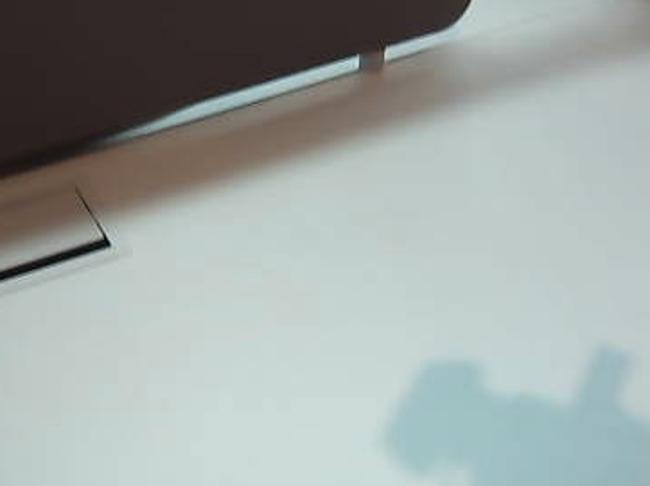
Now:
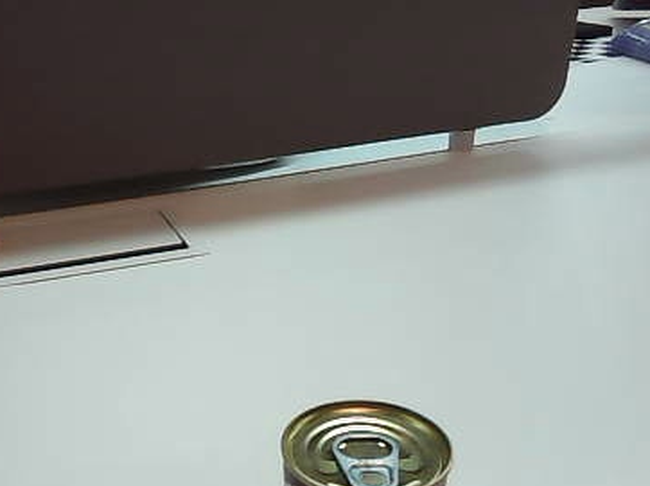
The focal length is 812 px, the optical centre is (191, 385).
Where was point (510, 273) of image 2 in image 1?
[417, 264]
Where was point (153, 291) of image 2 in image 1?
[84, 312]
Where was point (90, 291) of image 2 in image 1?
[23, 316]
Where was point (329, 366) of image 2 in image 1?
[255, 408]
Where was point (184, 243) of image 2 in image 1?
[104, 237]
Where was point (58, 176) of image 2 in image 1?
out of view
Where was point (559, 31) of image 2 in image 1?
out of view
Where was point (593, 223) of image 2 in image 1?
[496, 183]
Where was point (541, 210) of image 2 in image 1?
[449, 165]
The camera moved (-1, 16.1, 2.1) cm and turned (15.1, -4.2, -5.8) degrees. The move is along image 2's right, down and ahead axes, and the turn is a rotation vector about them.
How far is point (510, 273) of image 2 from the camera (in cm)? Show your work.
Same point in image 1: (417, 264)
Lens distortion: small
Without the rotation = (417, 264) rotated by (-15.1, 4.2, 5.8) degrees = (483, 506)
Shift in y = 506 - 273 = 233 px
Pixels from centre = 506 - 385 = 121 px
Depth = (focal length · move down - pixels from centre · move ahead) / shift = (812 · 16.1 - 121 · 2.1) / 233 = (13073.2 - 254.1) / 233 = 12819.1 / 233 = 55.0 cm
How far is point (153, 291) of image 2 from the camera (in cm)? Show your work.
Same point in image 1: (84, 312)
Lens distortion: small
Without the rotation = (84, 312) rotated by (-15.1, 4.2, 5.8) degrees = (141, 520)
Shift in y = 520 - 291 = 229 px
Pixels from centre = 520 - 385 = 135 px
Depth = (focal length · move down - pixels from centre · move ahead) / shift = (812 · 16.1 - 135 · 2.1) / 229 = (13073.2 - 283.5) / 229 = 12789.7 / 229 = 55.9 cm
